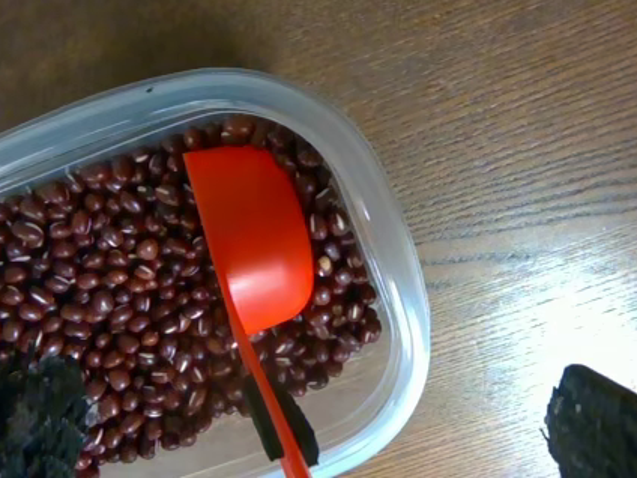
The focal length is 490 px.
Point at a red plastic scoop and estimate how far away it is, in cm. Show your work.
Location: (250, 212)
Edge pixels: (230, 319), (309, 297)
Span in pixels = √((309 − 230)² + (319 − 297)²) = 82 px
Physical span ≈ 2.5 cm
Distance from the camera = focal length × physical span / span in pixels = 490 × 2.5 / 82 = 14.9 cm
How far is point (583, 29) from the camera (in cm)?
18.0
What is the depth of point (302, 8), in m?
0.178
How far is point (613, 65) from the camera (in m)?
0.184
